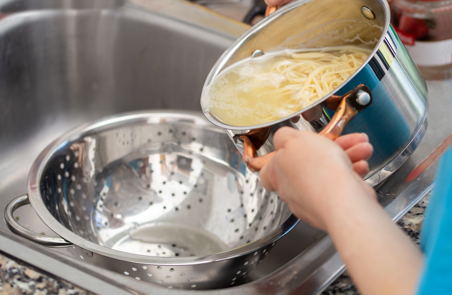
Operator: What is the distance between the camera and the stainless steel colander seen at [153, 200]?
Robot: 61.3 centimetres
